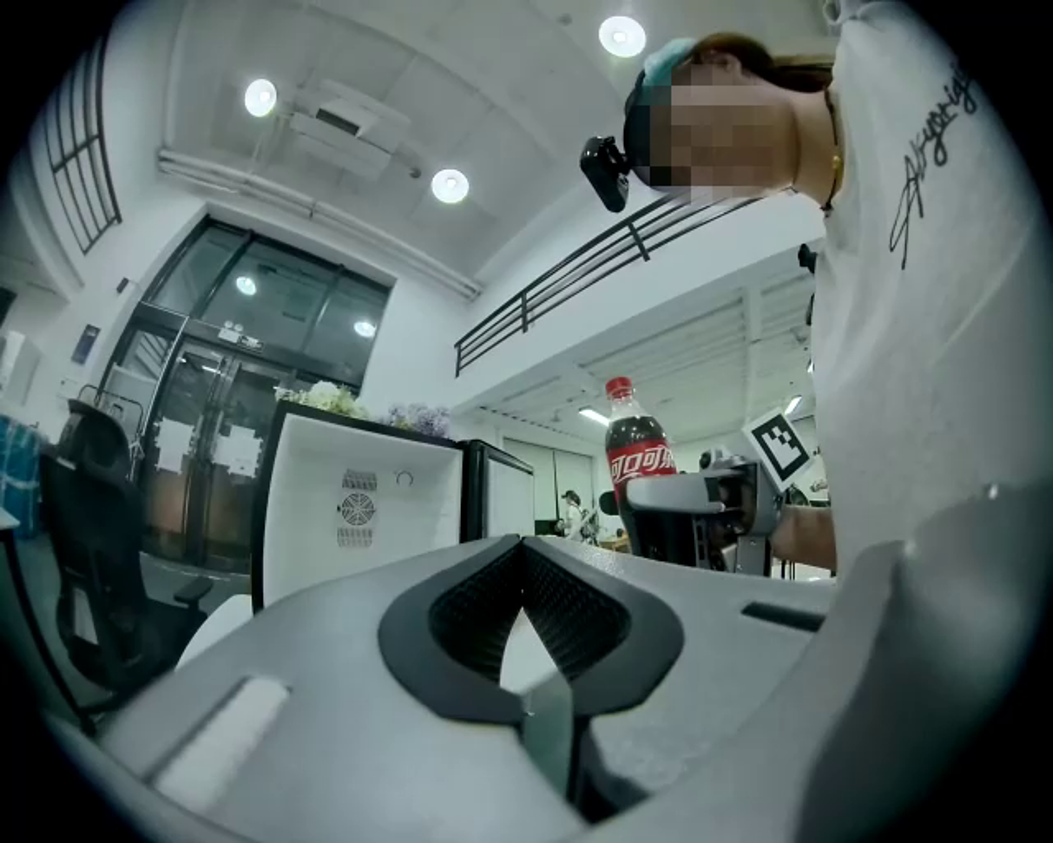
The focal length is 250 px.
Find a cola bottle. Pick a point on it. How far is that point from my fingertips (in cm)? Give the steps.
Where the fingertips would meet: at (540, 530), depth ≈ 11.0 cm
Cola bottle: at (634, 453), depth ≈ 22.6 cm
Forward = object depth - fingertip depth = 22.6 - 11.0 = 11.6 cm
Right of the fingertips ≈ 9.9 cm
Down from the fingertips ≈ -1.7 cm
Straight-line distance = √(forward² + right² + down²) = √(11.6² + 9.9² + (-1.7)²) = 15.3 cm
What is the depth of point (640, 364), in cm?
278.9
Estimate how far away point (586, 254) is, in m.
2.537
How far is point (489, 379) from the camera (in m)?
3.057
